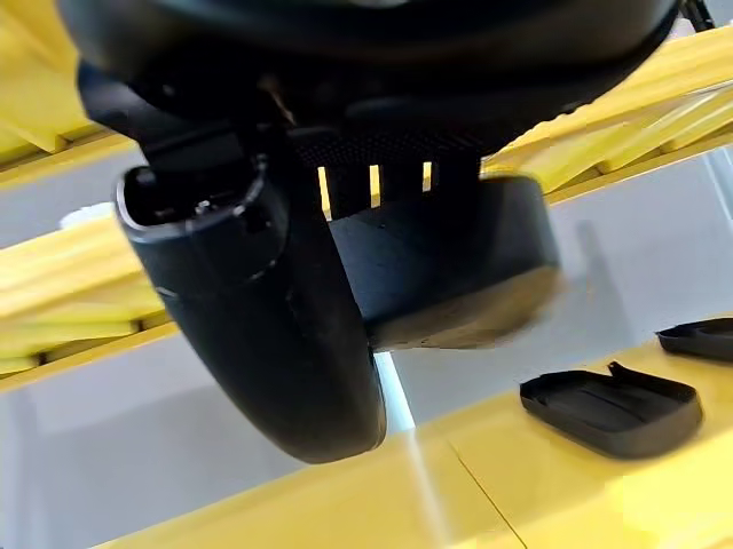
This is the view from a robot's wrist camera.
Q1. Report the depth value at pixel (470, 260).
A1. 3.2in

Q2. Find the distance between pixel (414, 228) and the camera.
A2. 3.3in

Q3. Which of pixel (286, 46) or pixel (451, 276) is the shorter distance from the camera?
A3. pixel (286, 46)

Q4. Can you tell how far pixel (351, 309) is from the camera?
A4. 2.7in

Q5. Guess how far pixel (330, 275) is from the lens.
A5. 2.5in

